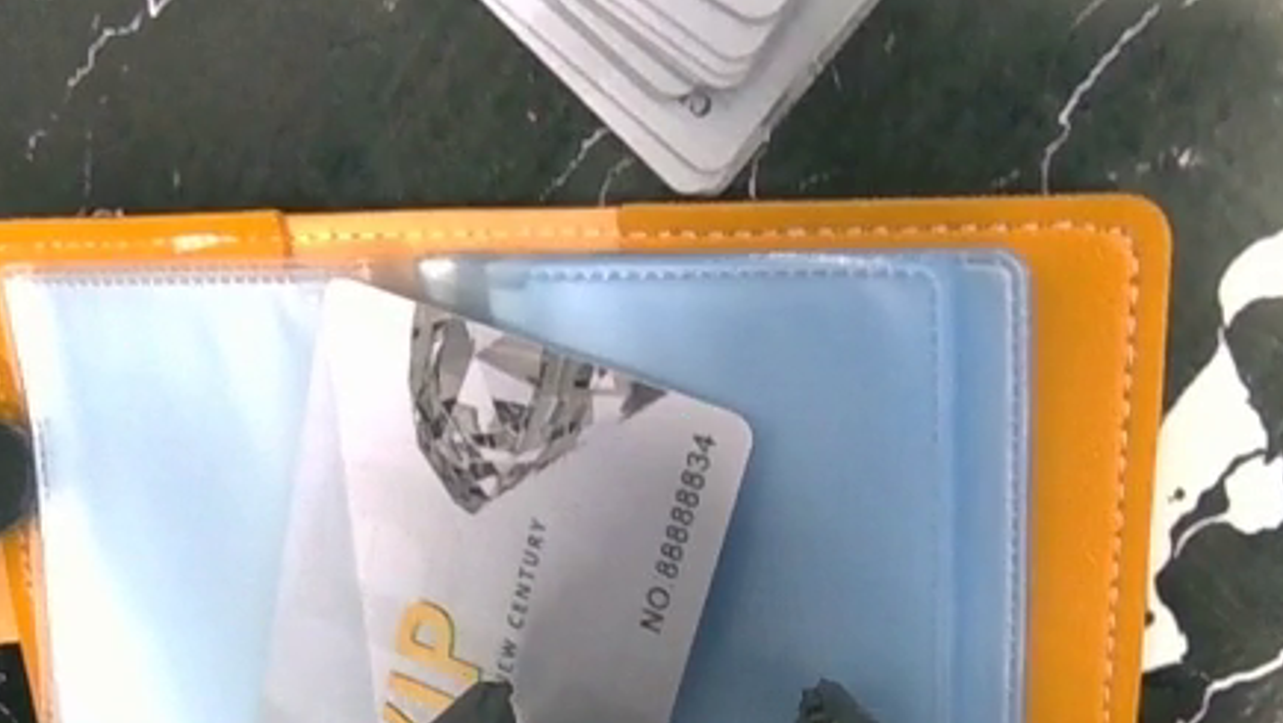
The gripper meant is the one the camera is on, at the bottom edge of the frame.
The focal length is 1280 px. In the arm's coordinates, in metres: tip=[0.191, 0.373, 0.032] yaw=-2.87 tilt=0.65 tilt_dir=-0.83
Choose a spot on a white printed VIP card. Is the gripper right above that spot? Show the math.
White printed VIP card: pixel (514, 485)
Going straight down, the gripper lands at: (666, 690)
Gap right in the image ≈ -0.018 m
Gap up in the image ≈ 0.024 m
Image right, in the arm's axes = (cos(yaw), sin(yaw)) = (cos(-2.87), sin(-2.87)) = (-0.963, -0.268)
Image up, in the arm's axes = (-sin(yaw), cos(yaw)) = (0.268, -0.963)
Move = gap right × image right + gap up × image up = -0.018 × (-0.963, -0.268) + 0.024 × (0.268, -0.963) = (0.024, -0.018) m
New position = tip + move = (0.191, 0.373) + (0.024, -0.018) = (0.215, 0.355) m
Length of the move = √(0.024² + (-0.018)²) = 0.030 m
Lined up (within 0.02 m)? 0.030 ≥ 0.02, so no
